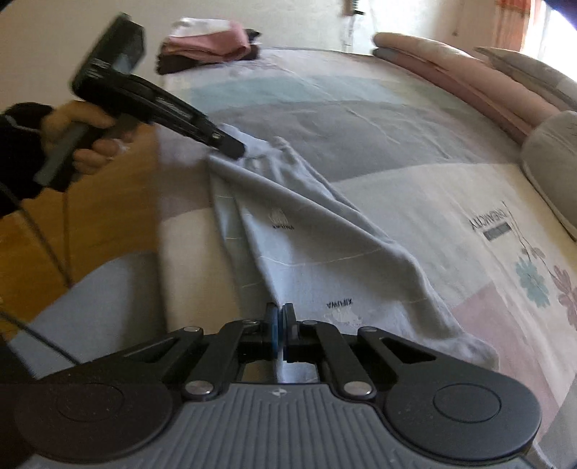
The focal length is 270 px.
Which has the lower depth value, the spot at pixel (272, 113) or the spot at pixel (408, 267)? Answer: the spot at pixel (408, 267)
Give the depth of the grey garment near (306, 252) relative to the camera. Answer: 21.1 cm
Compared to the spot at pixel (60, 287), how much farther from the lens is the spot at pixel (106, 196)? Answer: 27.9 cm
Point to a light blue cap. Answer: not visible
